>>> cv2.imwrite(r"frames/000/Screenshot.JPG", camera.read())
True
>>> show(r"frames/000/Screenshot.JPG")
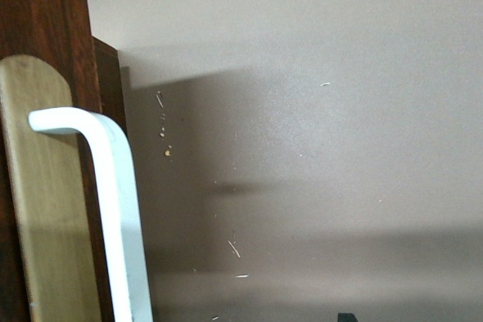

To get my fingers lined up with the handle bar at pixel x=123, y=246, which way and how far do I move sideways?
Just about 4.0 cm to the left.

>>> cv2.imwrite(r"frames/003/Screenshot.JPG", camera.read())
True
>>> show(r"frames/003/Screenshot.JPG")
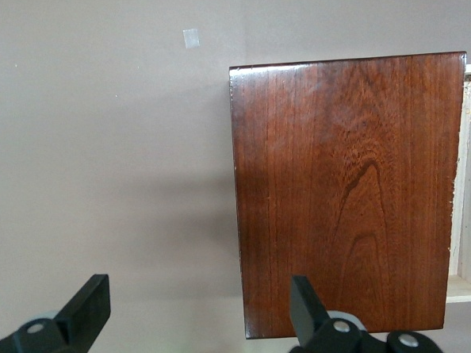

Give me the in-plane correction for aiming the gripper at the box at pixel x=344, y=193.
That's 15.6 cm to the right and 1.2 cm up.

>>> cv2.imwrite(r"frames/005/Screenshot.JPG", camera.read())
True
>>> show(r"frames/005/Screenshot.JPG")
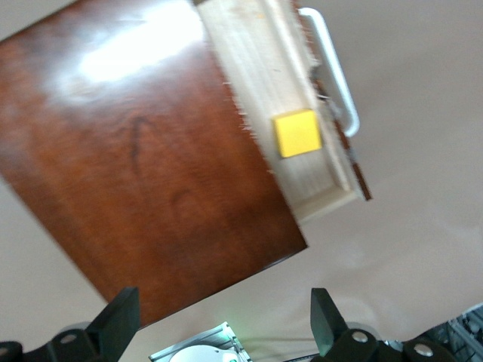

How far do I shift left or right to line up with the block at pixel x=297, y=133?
Close to 8.0 cm to the right.

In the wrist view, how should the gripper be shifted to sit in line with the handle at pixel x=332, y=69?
Jog 12.0 cm to the right and 18.8 cm up.

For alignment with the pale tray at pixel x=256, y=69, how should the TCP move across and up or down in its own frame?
The offset is 2.7 cm to the right and 19.2 cm up.

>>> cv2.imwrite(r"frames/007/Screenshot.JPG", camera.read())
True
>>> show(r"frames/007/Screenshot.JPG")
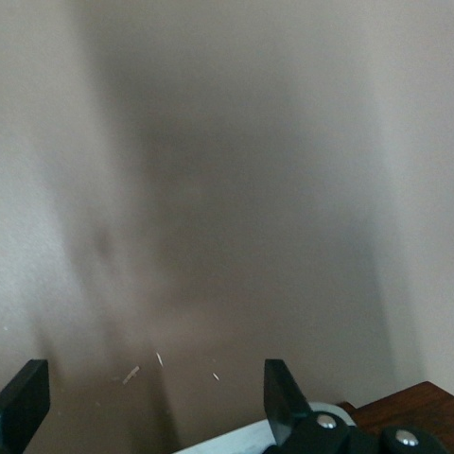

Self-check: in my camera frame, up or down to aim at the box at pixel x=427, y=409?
Go down to aim at the box at pixel x=427, y=409.

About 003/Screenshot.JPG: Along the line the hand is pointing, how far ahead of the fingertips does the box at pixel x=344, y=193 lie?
It's 19.8 cm.

